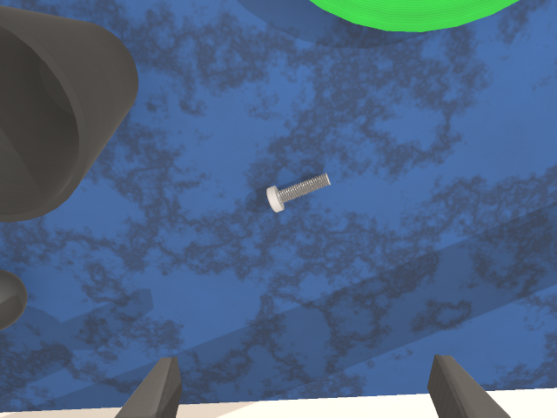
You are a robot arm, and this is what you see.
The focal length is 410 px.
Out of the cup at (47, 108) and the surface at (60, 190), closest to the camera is the surface at (60, 190).
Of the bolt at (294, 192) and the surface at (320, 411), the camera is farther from the surface at (320, 411).
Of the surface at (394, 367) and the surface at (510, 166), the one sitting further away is the surface at (394, 367).
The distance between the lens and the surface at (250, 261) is 10.7 inches.
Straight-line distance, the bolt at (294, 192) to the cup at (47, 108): 5.4 inches.
